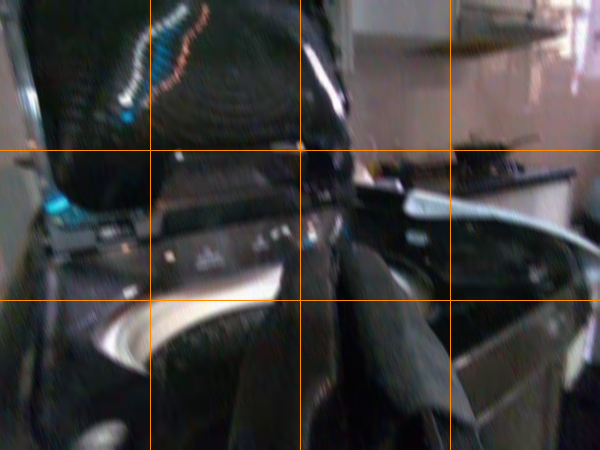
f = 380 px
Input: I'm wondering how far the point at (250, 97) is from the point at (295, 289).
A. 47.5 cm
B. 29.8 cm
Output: A
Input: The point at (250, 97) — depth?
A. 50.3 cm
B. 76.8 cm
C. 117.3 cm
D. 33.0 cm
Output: A
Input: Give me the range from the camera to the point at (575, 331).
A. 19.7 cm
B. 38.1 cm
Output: B
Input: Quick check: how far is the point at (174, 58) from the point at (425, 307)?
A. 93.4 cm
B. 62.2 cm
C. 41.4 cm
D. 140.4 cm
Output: C
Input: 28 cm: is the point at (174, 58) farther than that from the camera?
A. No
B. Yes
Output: B
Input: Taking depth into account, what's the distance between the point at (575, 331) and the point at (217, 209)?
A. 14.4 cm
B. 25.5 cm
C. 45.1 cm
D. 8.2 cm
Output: C
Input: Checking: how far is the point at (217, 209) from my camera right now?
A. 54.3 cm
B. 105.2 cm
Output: A
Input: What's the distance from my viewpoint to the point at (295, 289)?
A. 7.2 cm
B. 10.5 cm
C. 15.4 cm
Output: A
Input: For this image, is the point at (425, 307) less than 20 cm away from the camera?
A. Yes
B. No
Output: B
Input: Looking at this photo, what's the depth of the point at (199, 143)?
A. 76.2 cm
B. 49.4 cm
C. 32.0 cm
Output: B
